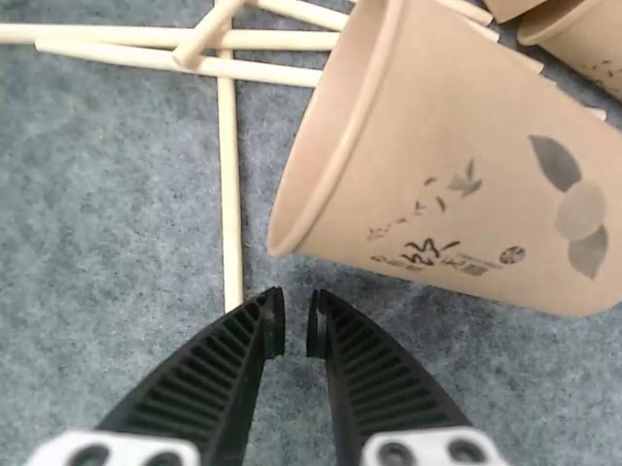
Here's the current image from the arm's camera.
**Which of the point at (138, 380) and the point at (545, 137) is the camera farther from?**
The point at (138, 380).

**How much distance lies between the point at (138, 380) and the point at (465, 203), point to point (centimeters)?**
10.7 cm.

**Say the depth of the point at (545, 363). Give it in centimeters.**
15.2 cm.

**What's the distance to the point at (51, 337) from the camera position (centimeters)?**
13.0 cm.

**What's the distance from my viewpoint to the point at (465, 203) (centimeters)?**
9.0 cm.

